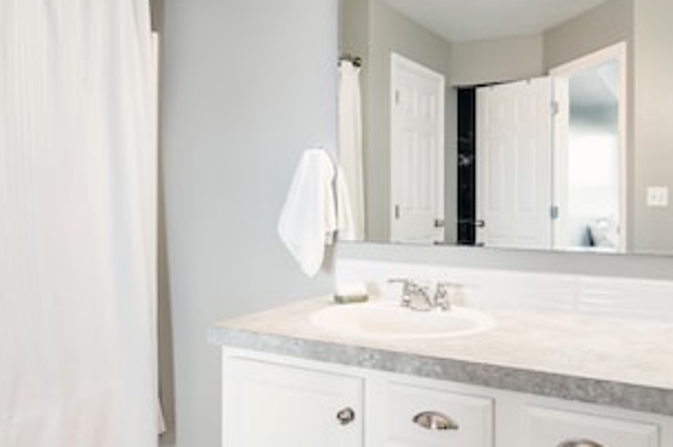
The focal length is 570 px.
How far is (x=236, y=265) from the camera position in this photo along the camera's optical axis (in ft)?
7.66

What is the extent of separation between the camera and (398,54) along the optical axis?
1.85 meters

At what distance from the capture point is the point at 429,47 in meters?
1.77

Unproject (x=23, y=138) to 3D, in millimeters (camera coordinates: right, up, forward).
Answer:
(-987, 282, 2033)

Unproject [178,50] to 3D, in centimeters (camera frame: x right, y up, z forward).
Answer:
(-62, 72, 246)

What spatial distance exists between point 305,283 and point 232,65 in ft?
2.93

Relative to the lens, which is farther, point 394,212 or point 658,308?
point 394,212

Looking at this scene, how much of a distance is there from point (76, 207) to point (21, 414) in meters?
0.68

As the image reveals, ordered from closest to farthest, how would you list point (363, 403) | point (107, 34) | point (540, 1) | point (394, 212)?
point (363, 403) < point (540, 1) < point (394, 212) < point (107, 34)

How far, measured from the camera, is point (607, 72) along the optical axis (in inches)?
57.3

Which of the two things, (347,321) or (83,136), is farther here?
(83,136)

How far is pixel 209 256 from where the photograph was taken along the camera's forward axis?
7.91ft

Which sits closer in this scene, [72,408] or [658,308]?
[658,308]

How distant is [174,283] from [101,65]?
0.90 meters

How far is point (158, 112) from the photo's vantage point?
253cm

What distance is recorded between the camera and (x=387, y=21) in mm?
1870

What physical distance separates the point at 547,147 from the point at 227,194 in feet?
4.21

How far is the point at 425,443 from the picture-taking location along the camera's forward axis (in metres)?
1.23

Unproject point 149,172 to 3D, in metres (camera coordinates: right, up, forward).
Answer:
(-0.71, 0.21, 2.41)

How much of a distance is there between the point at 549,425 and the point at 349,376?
0.47 m

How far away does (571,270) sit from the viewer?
5.12ft

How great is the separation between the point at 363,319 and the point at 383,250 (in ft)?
1.11

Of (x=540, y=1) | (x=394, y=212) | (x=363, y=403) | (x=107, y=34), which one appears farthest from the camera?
(x=107, y=34)
